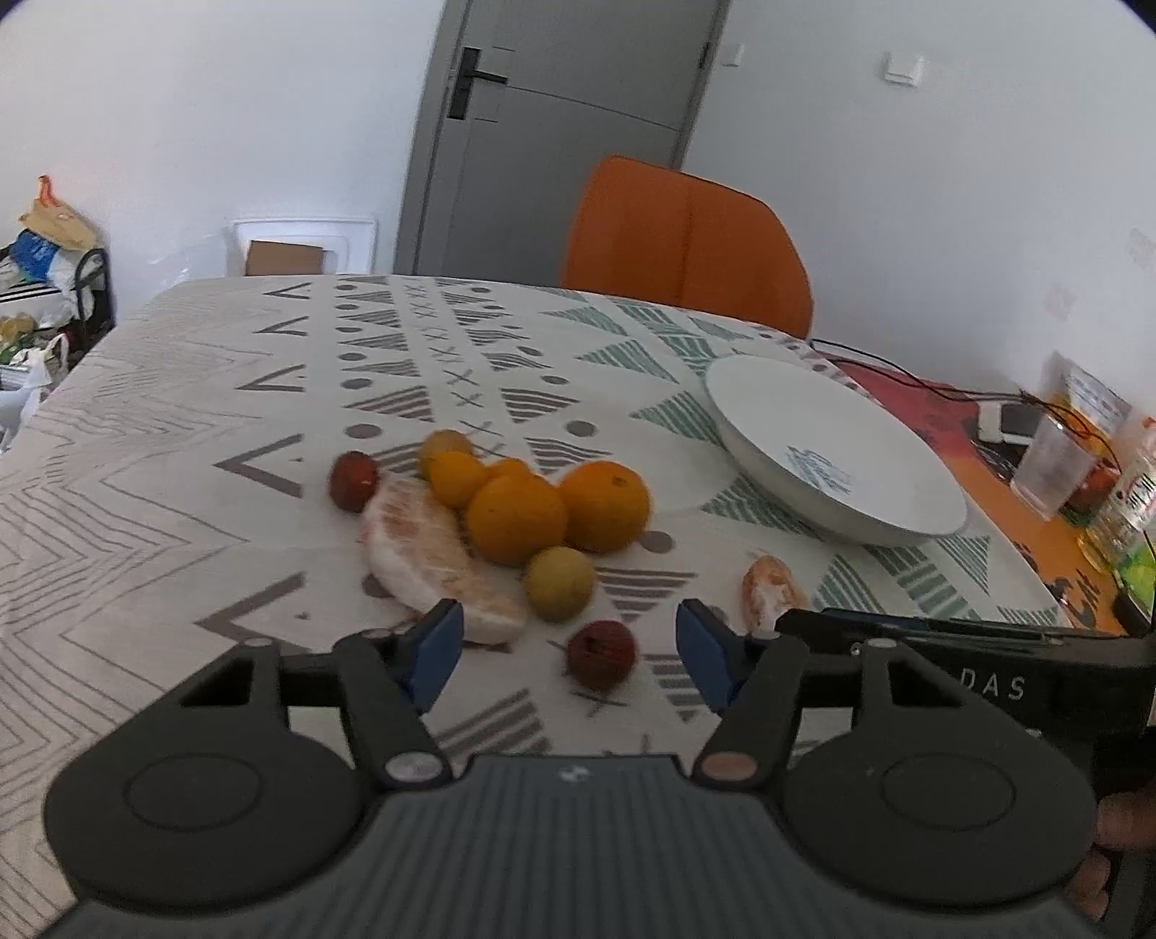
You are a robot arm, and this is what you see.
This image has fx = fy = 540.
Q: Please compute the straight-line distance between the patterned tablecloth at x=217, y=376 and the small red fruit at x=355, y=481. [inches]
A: 6.1 in
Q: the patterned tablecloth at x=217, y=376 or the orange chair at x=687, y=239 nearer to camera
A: the patterned tablecloth
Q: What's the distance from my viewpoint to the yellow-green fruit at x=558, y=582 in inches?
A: 7.6 in
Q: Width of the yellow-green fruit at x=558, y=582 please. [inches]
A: 1.1 in
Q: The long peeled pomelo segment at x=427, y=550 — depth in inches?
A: 7.6 in
